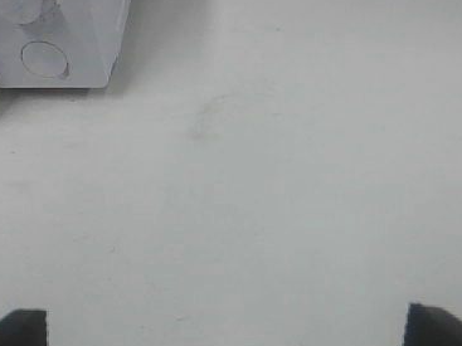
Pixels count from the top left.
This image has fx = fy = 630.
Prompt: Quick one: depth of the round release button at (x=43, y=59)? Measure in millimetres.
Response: around 500 mm

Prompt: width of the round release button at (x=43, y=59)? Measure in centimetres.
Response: around 3.7 cm

